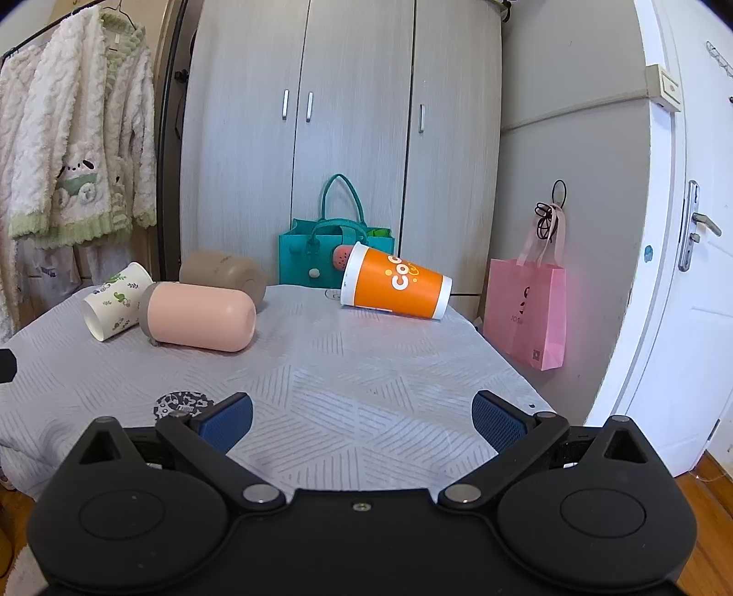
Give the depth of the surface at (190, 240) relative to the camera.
~93.6 centimeters.
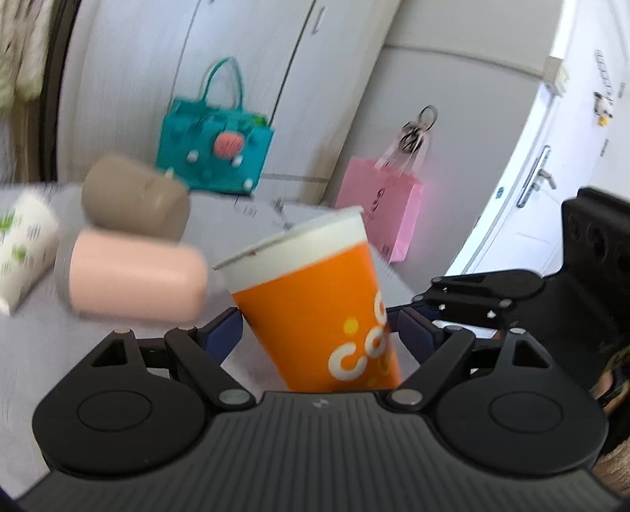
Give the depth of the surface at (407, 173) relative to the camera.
~86.9 centimeters.
